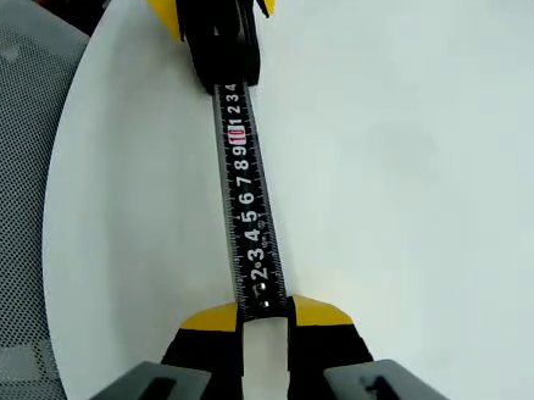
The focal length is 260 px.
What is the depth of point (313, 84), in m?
0.17
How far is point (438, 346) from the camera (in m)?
0.10
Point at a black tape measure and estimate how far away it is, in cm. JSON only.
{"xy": [260, 288], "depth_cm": 11.7}
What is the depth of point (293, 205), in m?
0.14
